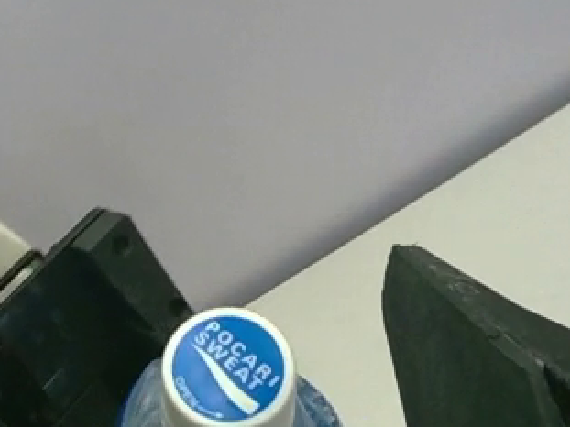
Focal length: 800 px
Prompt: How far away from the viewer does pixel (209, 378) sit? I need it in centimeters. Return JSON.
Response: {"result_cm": 17.9}

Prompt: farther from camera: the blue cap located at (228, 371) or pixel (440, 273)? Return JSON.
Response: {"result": "blue cap located at (228, 371)"}

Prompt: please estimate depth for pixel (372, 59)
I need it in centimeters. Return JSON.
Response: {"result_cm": 80.3}

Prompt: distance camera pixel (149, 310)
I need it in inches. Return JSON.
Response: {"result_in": 11.3}

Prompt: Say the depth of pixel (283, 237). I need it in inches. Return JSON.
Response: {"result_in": 34.2}

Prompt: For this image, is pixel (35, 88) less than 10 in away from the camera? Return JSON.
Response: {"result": false}

